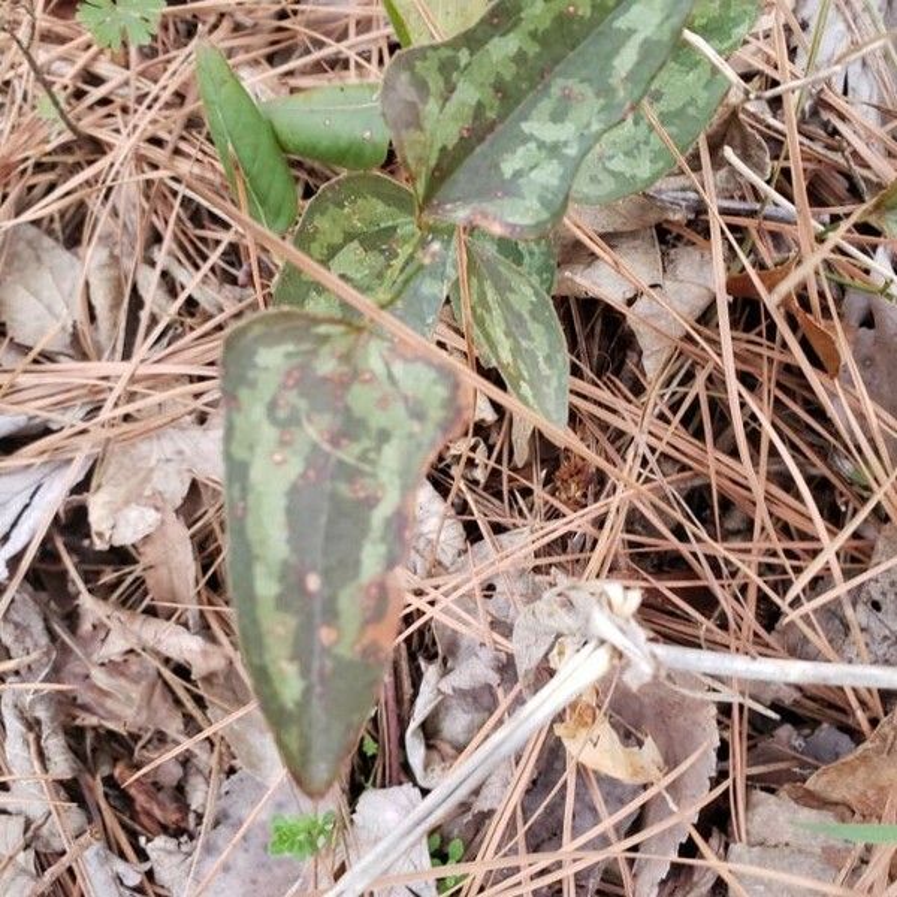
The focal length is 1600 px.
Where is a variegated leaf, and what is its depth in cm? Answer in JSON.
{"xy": [322, 516], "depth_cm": 22.1}
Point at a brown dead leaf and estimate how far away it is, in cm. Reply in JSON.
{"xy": [674, 748], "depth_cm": 29.3}
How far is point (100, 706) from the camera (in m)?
0.32
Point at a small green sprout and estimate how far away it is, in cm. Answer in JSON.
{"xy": [301, 834], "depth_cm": 29.5}
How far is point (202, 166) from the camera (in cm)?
32.6
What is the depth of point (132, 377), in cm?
32.1
